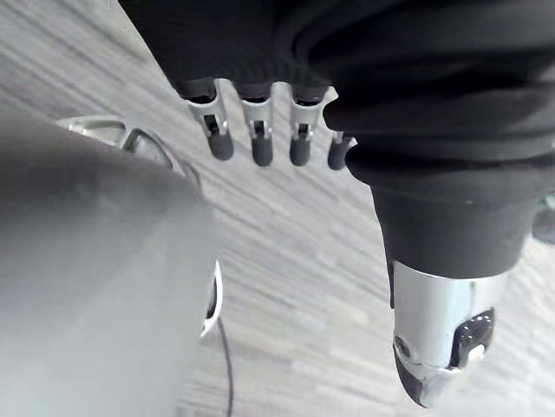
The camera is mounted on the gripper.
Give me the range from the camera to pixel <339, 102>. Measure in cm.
6.7 centimeters
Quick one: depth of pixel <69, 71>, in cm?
47.3 centimeters
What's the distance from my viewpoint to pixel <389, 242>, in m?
0.086 meters
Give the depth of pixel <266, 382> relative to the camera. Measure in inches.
23.3 inches
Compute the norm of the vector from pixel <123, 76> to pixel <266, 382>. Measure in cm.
71.6 centimeters
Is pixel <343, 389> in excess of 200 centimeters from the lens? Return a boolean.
False
